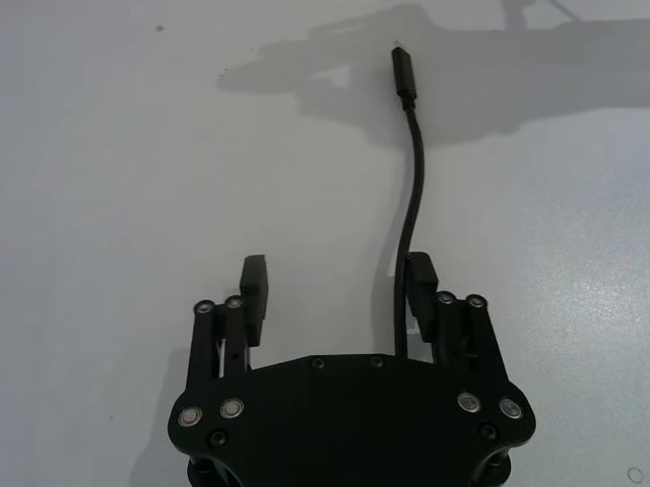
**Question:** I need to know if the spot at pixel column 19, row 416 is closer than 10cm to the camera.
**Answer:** No.

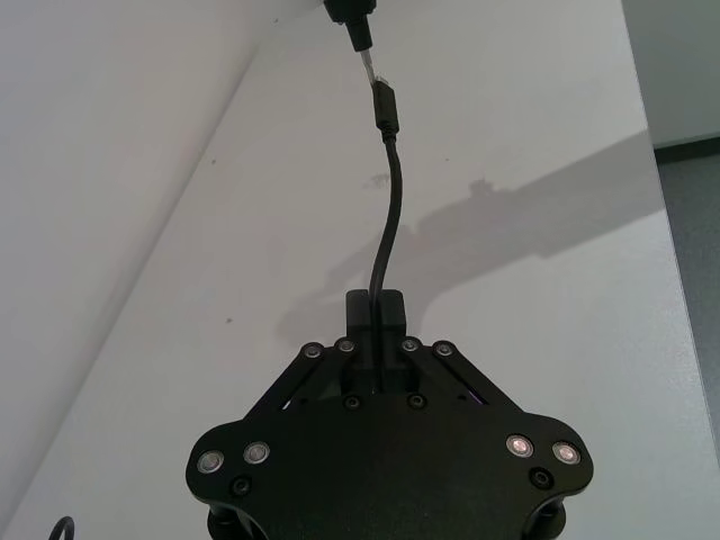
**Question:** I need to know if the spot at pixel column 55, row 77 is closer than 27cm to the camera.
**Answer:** No.

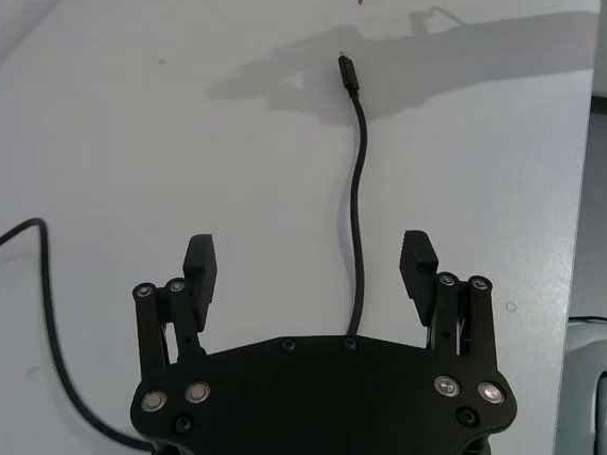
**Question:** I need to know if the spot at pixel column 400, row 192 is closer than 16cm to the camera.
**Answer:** No.

